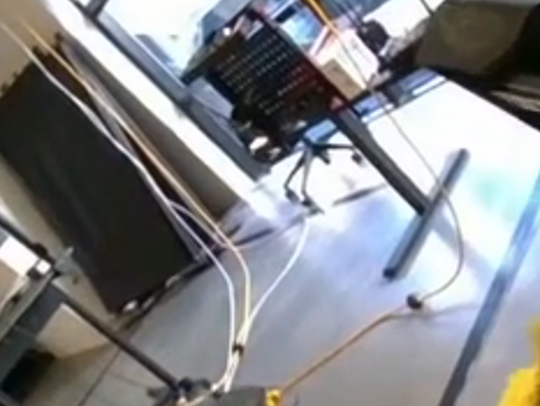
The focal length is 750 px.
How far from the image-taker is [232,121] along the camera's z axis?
291.4 centimetres

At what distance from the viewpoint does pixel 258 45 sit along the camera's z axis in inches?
98.46

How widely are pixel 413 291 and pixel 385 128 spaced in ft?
3.839

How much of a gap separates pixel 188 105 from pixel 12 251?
2.084 meters

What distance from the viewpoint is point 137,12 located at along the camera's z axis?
5011 mm

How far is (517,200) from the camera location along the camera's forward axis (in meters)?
2.791

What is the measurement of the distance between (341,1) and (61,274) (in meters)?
2.066

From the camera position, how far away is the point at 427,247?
3062 mm

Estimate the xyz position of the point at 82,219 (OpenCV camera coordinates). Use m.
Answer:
(-1.220, 0.121, 5.067)

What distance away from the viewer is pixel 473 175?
3216 millimetres

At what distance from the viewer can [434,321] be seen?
263.1cm

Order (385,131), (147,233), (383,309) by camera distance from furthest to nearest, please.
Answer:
(147,233) > (385,131) > (383,309)

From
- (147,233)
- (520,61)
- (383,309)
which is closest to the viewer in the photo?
(520,61)

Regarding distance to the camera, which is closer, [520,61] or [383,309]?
[520,61]

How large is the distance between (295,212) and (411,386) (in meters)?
2.224

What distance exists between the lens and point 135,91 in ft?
16.789

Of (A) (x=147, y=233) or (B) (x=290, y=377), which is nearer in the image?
(B) (x=290, y=377)

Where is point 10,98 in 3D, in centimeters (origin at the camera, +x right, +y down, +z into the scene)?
(-163.2, -64.4, 501.2)

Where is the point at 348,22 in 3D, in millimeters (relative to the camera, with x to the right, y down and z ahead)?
(259, -572, 2473)

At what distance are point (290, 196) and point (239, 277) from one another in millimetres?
642

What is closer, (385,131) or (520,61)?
(520,61)

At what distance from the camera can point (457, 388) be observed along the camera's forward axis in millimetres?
2269

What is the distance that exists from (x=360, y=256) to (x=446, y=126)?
804 mm
